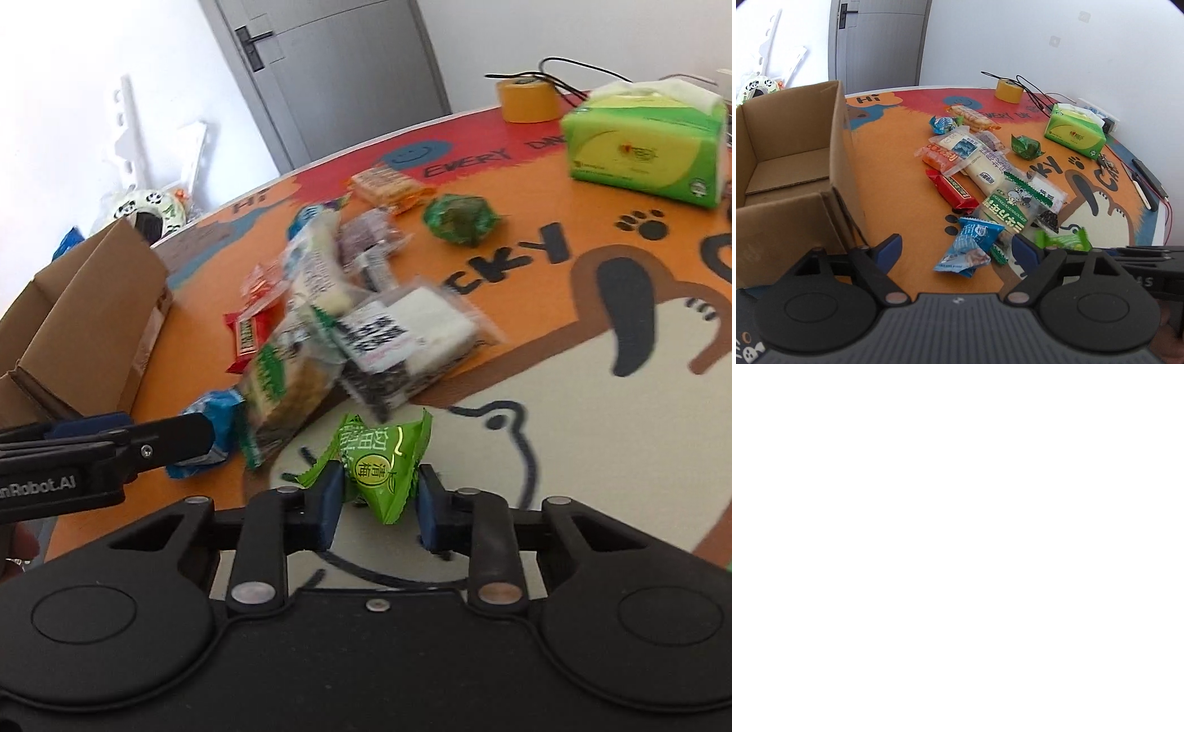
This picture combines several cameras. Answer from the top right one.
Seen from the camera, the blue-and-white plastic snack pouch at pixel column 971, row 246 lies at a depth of 16.0 cm.
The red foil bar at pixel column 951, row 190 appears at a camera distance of 22.1 cm.
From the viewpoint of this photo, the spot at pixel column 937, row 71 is 154.5 cm away.
